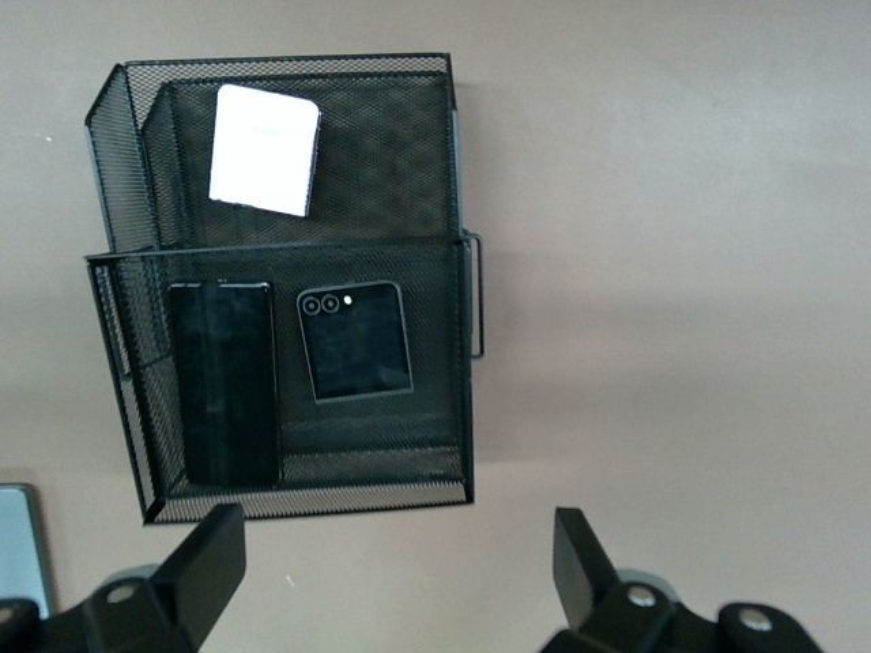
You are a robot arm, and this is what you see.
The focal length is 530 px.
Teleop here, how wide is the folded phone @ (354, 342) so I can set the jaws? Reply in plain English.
Approximately 9.4 centimetres.
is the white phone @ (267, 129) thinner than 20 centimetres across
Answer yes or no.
Yes.
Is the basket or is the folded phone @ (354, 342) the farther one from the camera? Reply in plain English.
That would be the folded phone.
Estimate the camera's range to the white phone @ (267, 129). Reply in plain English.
Depth: 43.6 centimetres.
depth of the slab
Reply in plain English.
Maybe 44.0 centimetres.
